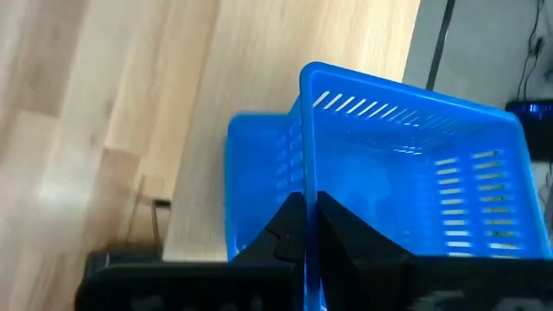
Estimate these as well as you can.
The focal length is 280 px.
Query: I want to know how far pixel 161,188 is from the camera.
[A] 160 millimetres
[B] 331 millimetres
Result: B
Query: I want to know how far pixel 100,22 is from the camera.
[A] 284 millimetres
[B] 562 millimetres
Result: A
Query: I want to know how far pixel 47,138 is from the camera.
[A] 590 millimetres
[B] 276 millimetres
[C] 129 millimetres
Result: B
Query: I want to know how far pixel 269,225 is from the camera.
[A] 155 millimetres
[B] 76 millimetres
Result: B
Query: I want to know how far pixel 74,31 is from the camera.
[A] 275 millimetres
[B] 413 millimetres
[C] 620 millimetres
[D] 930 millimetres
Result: A
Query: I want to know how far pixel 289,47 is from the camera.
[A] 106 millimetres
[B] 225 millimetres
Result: B
